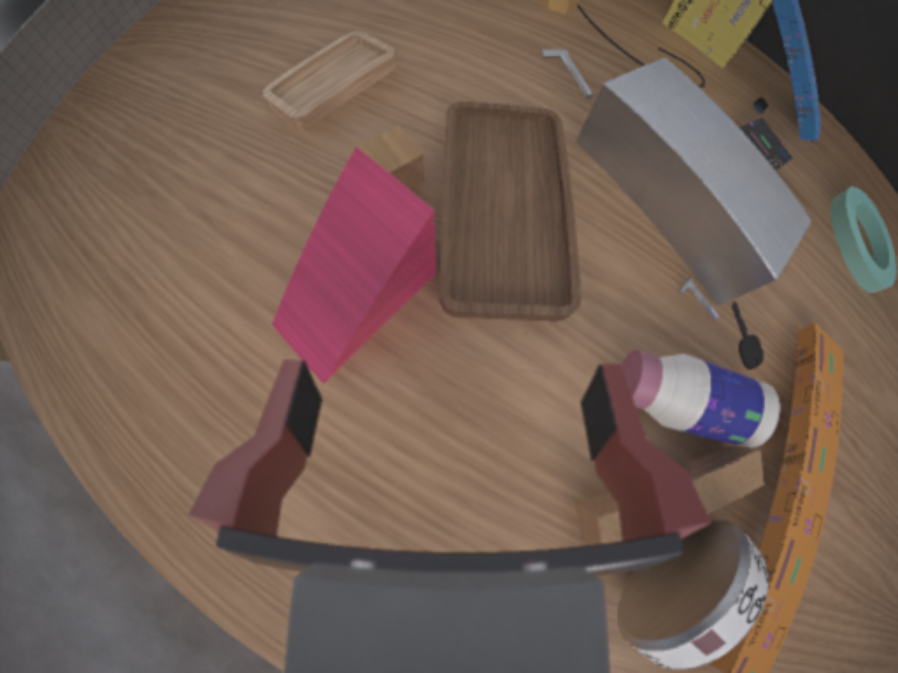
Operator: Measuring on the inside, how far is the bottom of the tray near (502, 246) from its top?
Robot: 0.008 m
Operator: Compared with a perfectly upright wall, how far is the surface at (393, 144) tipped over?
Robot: 90 deg
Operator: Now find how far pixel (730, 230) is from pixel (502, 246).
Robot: 0.138 m
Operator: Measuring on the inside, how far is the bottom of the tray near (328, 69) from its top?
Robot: 0.009 m
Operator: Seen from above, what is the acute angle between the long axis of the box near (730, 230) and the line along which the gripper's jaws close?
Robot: 51 deg
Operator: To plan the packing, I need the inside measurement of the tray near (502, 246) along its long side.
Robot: 0.140 m
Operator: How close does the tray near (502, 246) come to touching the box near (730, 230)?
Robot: 0.013 m
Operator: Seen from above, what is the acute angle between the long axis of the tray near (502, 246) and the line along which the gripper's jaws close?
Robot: 89 deg
